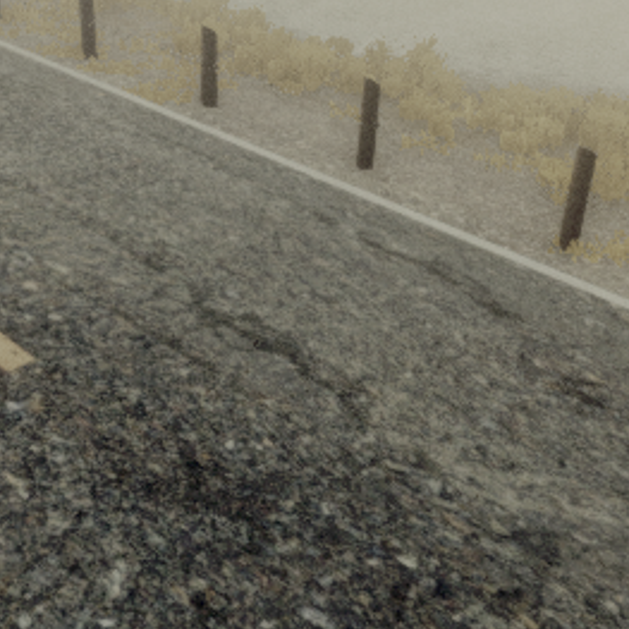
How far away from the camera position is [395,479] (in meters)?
4.48

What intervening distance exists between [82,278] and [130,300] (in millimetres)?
476

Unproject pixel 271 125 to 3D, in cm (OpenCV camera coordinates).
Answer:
(-52, -238, 938)

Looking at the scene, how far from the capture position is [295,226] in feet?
22.5

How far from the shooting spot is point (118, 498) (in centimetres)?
436

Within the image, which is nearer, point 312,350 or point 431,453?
point 431,453

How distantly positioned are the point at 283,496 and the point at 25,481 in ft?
4.36

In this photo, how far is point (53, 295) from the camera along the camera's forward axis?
5.80 meters

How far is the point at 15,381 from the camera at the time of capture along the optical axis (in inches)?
199

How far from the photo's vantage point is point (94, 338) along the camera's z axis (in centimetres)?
542

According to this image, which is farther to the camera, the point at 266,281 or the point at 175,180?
the point at 175,180

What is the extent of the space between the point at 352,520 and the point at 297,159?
506 centimetres

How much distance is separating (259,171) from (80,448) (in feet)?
13.0

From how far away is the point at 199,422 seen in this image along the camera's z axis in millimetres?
4807

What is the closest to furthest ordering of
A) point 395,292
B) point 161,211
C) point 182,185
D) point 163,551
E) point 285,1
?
point 163,551 < point 395,292 < point 161,211 < point 182,185 < point 285,1

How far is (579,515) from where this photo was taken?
4.29m

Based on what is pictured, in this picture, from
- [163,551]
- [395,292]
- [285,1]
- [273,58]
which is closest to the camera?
[163,551]

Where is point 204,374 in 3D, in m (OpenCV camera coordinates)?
(-0.67, 0.32, 5.15)

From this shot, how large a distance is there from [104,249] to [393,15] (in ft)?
38.8

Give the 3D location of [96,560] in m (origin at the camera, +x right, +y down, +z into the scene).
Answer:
(-0.98, 1.09, 4.07)

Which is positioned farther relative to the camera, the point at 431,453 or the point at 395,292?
the point at 395,292

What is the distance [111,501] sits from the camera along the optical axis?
4.35 meters

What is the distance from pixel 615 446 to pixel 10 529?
10.9 ft
